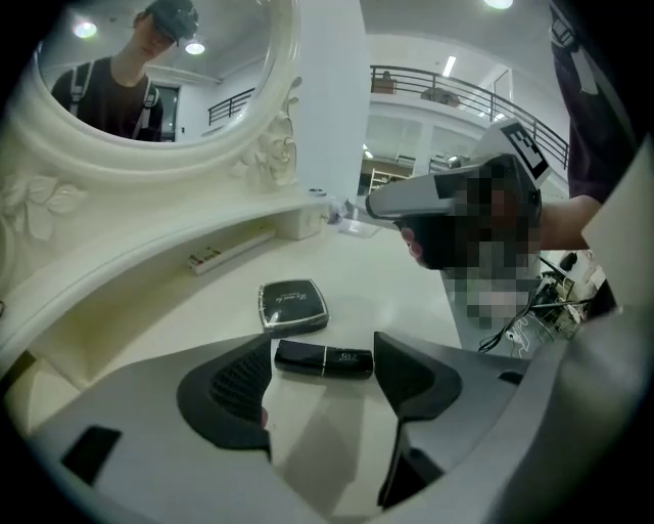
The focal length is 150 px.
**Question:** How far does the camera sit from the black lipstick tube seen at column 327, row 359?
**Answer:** 10.4cm

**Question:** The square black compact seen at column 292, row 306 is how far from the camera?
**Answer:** 14.7cm

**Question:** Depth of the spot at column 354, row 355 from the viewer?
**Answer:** 12.0cm

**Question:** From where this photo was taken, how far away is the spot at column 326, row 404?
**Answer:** 9.0cm

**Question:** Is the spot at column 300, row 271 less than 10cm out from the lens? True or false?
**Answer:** false

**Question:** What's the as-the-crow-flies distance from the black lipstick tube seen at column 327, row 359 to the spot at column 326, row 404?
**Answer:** 3.5cm

